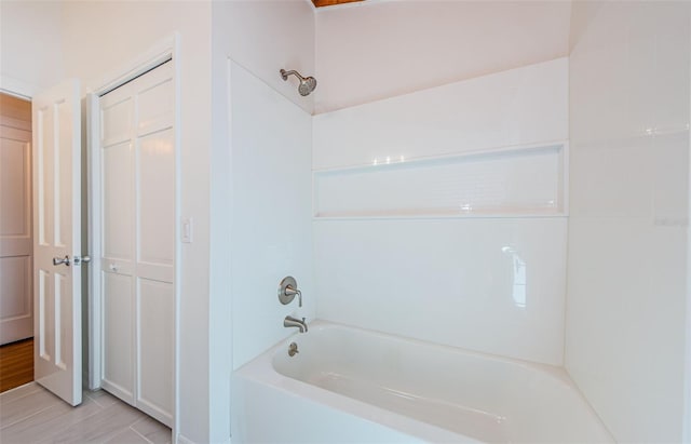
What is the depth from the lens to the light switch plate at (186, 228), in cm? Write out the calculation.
Opposite edges: (187, 218), (186, 243)
Actual span across the line of sight: about 12.1 cm
Span in the image = sqrt((187 - 186)^2 + (243 - 218)^2) = 25 px
Focal length: about 260 px
Depth = focal length * actual span / span in the image = 260 * 12.1 / 25 = 125.8 cm
